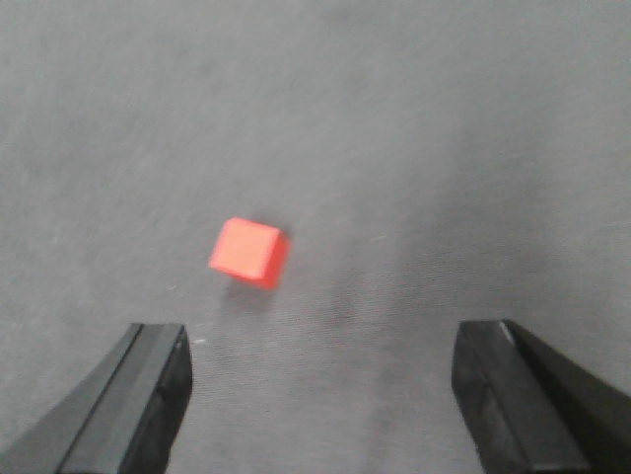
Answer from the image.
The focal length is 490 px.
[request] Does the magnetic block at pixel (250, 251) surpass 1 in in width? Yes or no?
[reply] Yes.
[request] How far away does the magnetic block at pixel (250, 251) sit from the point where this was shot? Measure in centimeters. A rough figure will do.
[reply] 32 cm.
